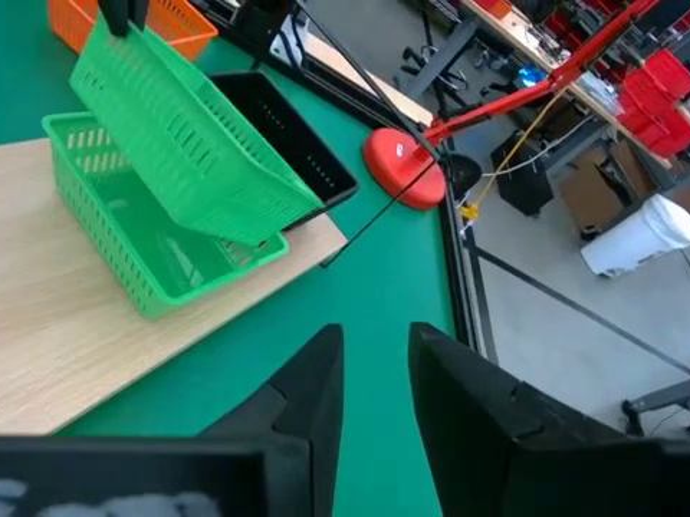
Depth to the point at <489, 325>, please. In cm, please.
Somewhere near 219.7 centimetres.

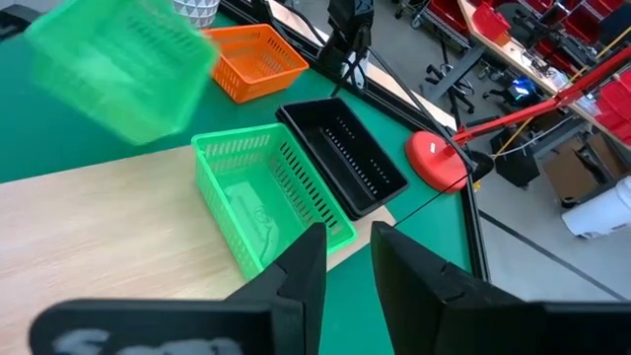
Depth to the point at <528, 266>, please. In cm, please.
Somewhere near 222.3 centimetres.

